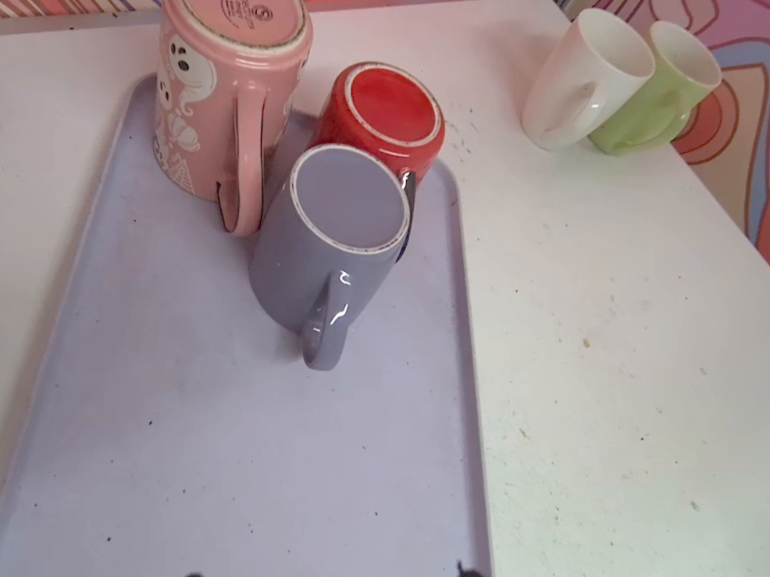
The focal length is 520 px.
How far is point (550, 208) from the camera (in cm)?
49.9
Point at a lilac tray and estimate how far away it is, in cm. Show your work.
Position in the image: (232, 464)
Edges: (34, 391), (485, 525)
Span in pixels = sqrt((485 - 34)^2 + (525 - 391)^2) = 470 px
Real span ≈ 27.6 cm
Distance = focal length * real span / span in pixels = 520 * 27.6 / 470 = 30.5 cm
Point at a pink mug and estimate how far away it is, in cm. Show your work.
Position in the image: (237, 32)
Edges: (158, 73), (289, 110)
Span in pixels = sqrt((289 - 158)^2 + (110 - 73)^2) = 136 px
Real span ≈ 7.9 cm
Distance = focal length * real span / span in pixels = 520 * 7.9 / 136 = 30.2 cm
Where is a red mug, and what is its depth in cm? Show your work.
Position in the image: (383, 113)
Edges: (331, 89), (435, 158)
Span in pixels = sqrt((435 - 331)^2 + (158 - 89)^2) = 125 px
Real span ≈ 8.0 cm
Distance = focal length * real span / span in pixels = 520 * 8.0 / 125 = 33.3 cm
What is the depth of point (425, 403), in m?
0.358
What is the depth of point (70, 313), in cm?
30.6
